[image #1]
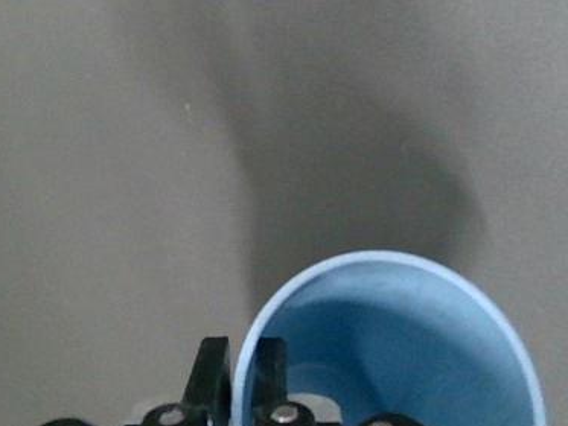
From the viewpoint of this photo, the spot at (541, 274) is 0.20 m away.
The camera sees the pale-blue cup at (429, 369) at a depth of 0.18 m.
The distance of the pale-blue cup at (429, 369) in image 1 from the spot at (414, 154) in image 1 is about 0.07 m.
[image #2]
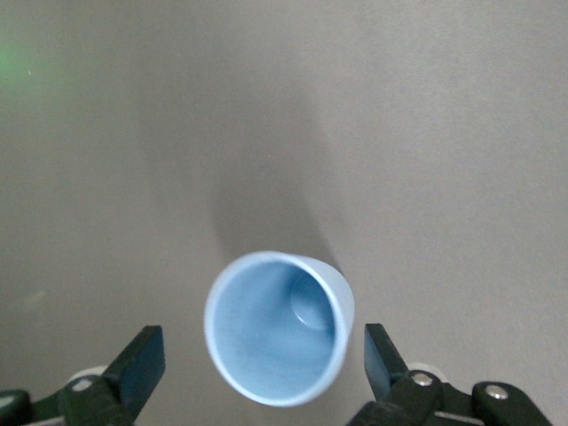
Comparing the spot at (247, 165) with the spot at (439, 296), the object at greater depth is the spot at (247, 165).
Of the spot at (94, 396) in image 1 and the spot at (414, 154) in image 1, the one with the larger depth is the spot at (94, 396) in image 1.
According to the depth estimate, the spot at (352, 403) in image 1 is 0.22 m from the camera.
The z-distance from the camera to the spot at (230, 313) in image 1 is 0.27 m.
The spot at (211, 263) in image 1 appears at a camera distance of 0.26 m.
